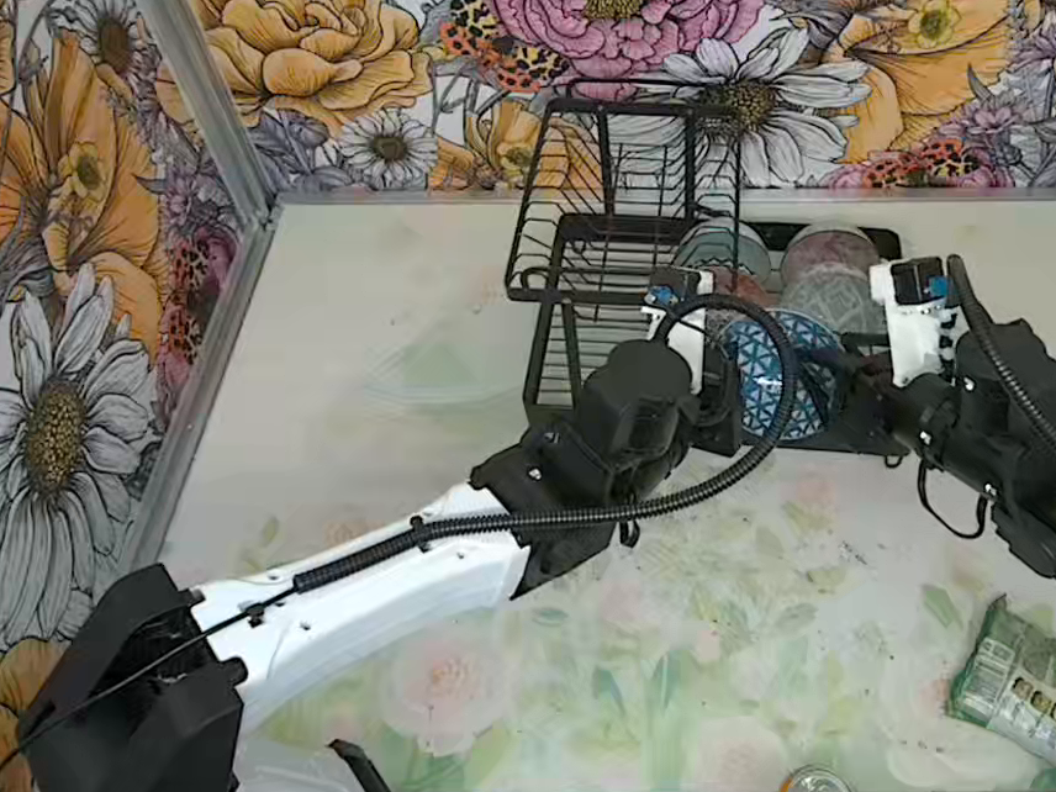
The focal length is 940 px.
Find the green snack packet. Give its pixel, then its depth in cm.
(1052, 698), 80.5 cm
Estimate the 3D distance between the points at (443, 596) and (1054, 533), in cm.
37.2
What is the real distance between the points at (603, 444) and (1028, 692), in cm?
48.5
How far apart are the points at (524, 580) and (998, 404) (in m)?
0.318
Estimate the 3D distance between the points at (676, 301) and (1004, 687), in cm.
46.4
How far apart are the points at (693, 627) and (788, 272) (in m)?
0.413
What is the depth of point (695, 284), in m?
0.696
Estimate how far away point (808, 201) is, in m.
1.293
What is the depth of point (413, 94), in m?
1.164
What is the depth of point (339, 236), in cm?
120.5
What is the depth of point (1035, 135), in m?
1.215
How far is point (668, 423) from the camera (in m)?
0.601
